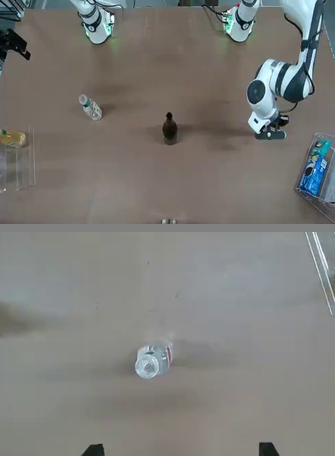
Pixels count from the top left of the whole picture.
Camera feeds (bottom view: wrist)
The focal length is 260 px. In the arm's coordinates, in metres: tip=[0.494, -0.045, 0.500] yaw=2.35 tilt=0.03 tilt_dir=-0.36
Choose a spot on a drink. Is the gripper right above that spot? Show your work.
Drink: at (150, 361)
Going straight down, the gripper lands at: (200, 349)
Gap right in the image ≈ -0.085 m
Gap up in the image ≈ 0.001 m
Image right, in the arm's axes = (cos(yaw), sin(yaw)) = (cos(2.35), sin(2.35)) = (-0.703, 0.711)
Image up, in the arm's axes = (-sin(yaw), cos(yaw)) = (-0.711, -0.703)
Move = gap right * image right + gap up * image up = -0.085 * (-0.703, 0.711) + 0.001 * (-0.711, -0.703) = (0.059, -0.061) m
New position = tip + move = (0.494, -0.045) + (0.059, -0.061) = (0.553, -0.106) m
Length of the move = sqrt(0.059^2 + (-0.061)^2) = 0.085 m
Lined up (within 0.02 m)? 0.085 >= 0.02, so no
